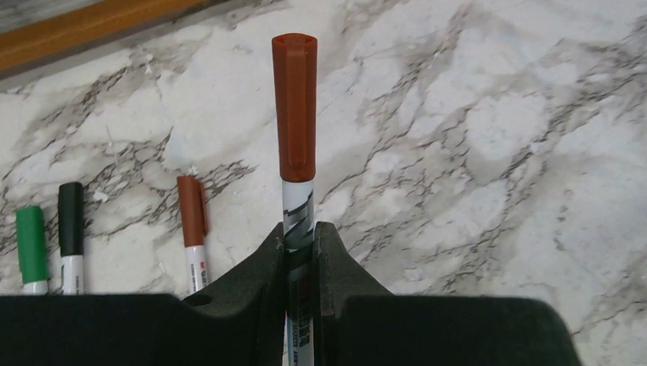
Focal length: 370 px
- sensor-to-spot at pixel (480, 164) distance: 24 centimeters.
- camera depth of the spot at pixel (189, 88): 24 centimeters.
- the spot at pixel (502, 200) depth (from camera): 24 centimeters.
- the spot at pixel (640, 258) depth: 24 centimeters.
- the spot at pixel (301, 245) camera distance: 12 centimeters.
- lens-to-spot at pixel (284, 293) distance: 11 centimeters.
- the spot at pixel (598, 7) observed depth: 28 centimeters.
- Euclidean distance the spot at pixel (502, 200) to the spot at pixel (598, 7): 18 centimeters.
